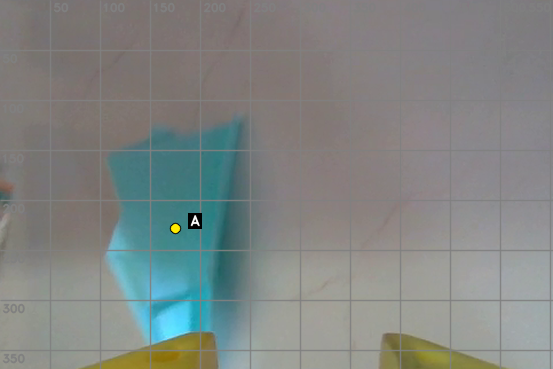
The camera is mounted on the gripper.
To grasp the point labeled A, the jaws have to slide left.
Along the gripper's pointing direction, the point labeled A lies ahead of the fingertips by 6.7 inches.
